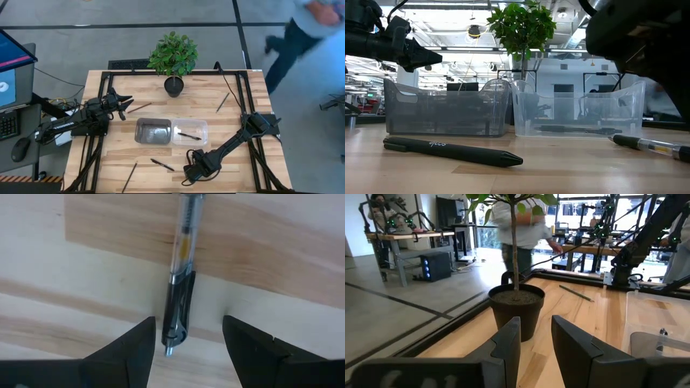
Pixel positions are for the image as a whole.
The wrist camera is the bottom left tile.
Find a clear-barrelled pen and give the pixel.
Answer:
[180,286]

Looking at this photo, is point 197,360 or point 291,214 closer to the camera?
point 291,214

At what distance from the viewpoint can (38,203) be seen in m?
0.089

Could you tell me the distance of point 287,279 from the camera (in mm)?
98

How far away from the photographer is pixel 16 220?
9.2cm

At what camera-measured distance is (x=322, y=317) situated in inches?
4.23

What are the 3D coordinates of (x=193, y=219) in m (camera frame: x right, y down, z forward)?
(0.010, -0.035, 0.084)

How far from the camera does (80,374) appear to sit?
0.117ft

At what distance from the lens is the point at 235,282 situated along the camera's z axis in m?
0.101

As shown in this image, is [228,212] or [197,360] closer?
[228,212]

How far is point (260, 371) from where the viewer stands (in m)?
0.069

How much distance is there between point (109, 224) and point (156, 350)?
8.7cm

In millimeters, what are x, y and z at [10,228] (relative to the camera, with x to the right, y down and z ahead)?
(-88, -35, 94)

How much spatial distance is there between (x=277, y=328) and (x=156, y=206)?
0.104 meters

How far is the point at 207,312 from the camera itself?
110 millimetres

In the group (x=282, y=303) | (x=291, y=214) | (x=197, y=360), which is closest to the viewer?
(x=291, y=214)

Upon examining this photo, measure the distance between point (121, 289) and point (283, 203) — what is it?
0.096 meters

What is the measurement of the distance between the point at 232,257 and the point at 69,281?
96 millimetres
